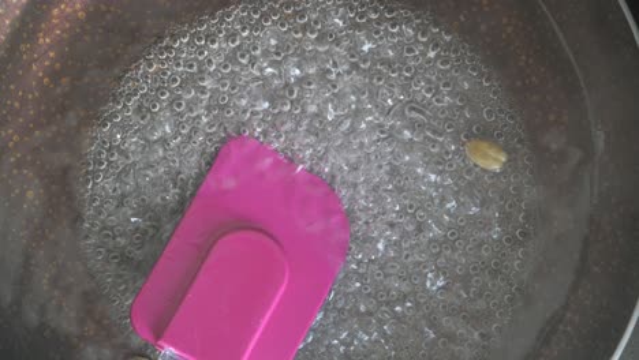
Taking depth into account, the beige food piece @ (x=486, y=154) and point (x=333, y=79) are six centimetres apart.
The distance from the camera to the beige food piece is thirty-five centimetres.
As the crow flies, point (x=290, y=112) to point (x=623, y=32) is twelve centimetres.
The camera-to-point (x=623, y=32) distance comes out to thirty-two centimetres.
